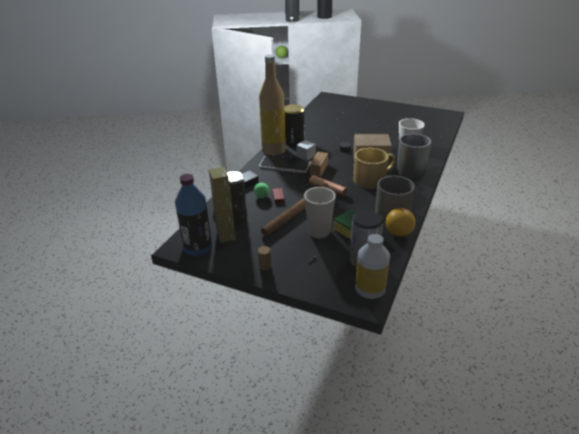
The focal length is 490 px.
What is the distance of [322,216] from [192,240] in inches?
12.09

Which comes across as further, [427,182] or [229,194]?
[427,182]

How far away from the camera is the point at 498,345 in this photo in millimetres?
1800

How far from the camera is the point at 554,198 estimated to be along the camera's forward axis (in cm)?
257.8

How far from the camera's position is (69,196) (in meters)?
2.687

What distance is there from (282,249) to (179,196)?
271 mm

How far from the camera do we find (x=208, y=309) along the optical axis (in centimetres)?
197.7

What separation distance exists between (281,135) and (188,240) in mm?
541

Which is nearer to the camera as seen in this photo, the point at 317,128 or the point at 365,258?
the point at 365,258

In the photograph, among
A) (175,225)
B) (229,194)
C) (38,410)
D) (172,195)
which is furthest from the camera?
(172,195)

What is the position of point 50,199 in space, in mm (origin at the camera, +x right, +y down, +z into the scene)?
(-1297, -96, 2669)

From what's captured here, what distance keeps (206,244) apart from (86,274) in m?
1.245

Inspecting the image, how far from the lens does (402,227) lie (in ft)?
3.810

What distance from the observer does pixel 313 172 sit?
4.711 feet

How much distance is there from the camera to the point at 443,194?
2.627 meters

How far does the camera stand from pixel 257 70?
6.987 ft

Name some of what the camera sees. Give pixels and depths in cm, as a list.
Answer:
- block [318,164]: 142.5 cm
- box [222,203]: 113.3 cm
- mug [371,171]: 134.8 cm
- bottle [372,268]: 98.2 cm

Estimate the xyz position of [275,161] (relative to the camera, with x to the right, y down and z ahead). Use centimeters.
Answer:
(-4.3, -17.0, 150.3)
